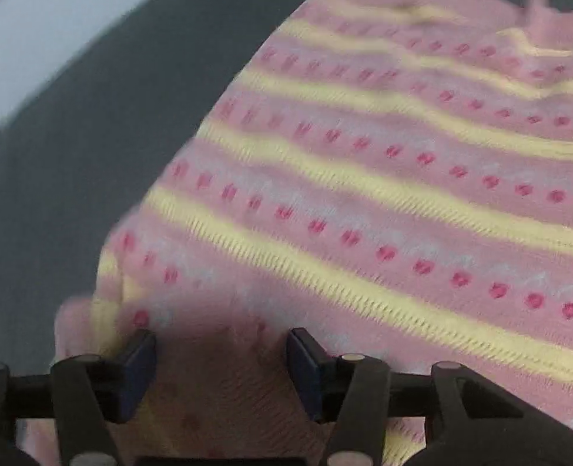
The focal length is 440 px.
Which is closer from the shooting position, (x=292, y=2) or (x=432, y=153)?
(x=432, y=153)

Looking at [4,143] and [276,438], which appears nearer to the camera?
[276,438]

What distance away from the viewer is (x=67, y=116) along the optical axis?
29.4 centimetres

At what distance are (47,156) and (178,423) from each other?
0.709ft

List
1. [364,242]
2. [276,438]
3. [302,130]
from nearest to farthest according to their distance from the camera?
[276,438], [364,242], [302,130]

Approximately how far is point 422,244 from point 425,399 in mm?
90

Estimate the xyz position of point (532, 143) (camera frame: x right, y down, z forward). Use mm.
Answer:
(116, -41, 181)

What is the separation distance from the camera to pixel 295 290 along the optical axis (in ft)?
0.552

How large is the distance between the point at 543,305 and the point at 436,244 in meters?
0.049

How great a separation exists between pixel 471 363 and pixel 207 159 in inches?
6.18

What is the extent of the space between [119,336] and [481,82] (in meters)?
0.216

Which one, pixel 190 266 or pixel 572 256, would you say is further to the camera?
pixel 190 266

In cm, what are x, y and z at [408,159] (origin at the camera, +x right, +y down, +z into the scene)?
(5.6, -3.3, 19.2)

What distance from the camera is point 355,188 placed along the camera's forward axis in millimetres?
190

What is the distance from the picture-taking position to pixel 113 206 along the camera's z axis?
0.728ft

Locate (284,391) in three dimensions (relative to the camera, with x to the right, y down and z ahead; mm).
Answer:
(0, 55, 146)

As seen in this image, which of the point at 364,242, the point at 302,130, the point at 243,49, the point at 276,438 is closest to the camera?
the point at 276,438

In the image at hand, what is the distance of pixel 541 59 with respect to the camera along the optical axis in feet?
0.690

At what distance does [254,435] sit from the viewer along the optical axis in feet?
0.457

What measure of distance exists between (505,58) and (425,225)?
0.127m

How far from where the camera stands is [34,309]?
19.4cm

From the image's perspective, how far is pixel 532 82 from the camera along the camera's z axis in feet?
0.663

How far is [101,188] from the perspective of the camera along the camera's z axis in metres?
0.233
